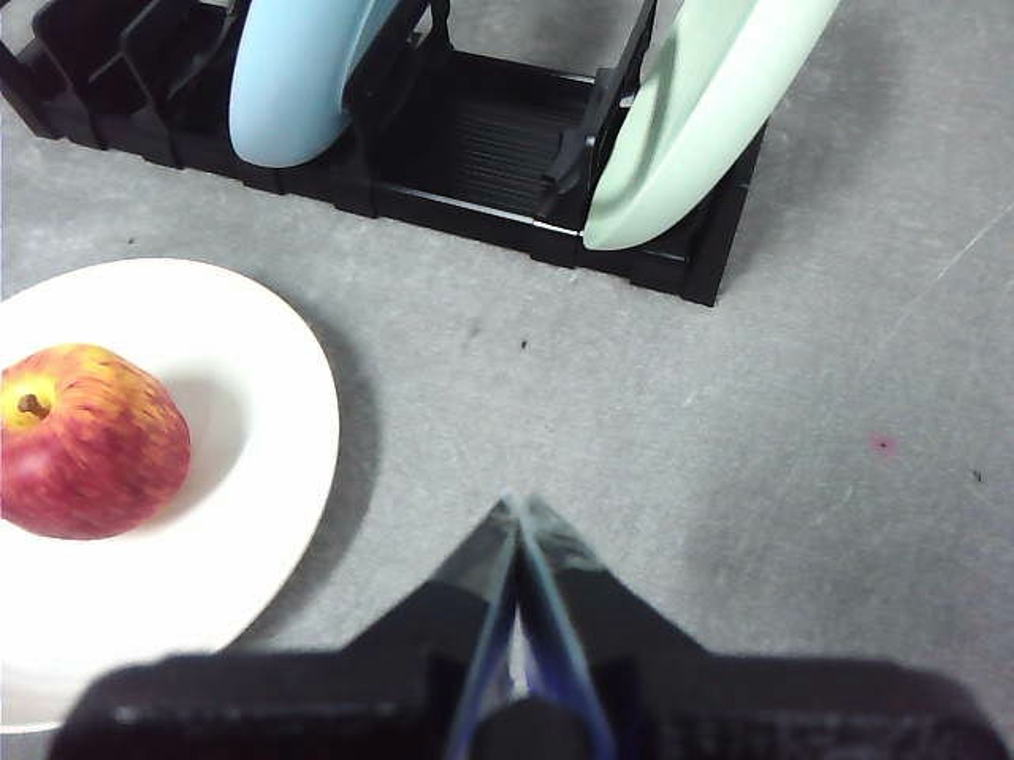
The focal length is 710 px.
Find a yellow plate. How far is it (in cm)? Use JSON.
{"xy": [240, 524], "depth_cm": 29.1}
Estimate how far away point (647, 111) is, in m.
0.287
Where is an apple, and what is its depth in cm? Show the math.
Location: (84, 442)
Endpoints: (95, 345), (95, 539)
Apparent span = 539 - 345 = 194 px
Actual span ≈ 7.1 cm
Distance from the camera = focal length · actual span / apparent span = 710 · 7.1 / 194 = 26.0 cm
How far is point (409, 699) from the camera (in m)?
0.054
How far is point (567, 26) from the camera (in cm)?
44.3
